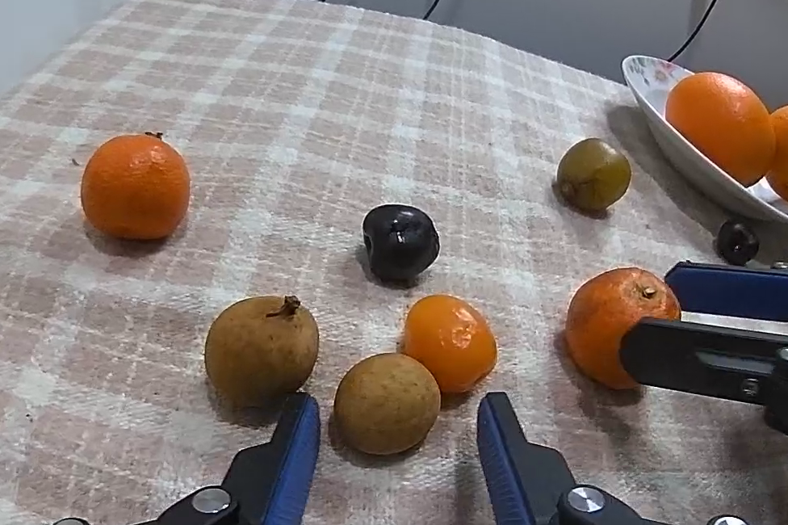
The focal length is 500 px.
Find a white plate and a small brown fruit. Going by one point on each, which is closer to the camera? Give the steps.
White plate: pixel (648, 75), depth ≈ 30.5 cm
Small brown fruit: pixel (388, 399), depth ≈ 11.3 cm
Comparison: 11.3 < 30.5
Closer: small brown fruit
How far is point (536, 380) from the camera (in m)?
0.15
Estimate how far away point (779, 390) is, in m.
0.09
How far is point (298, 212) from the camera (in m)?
0.17
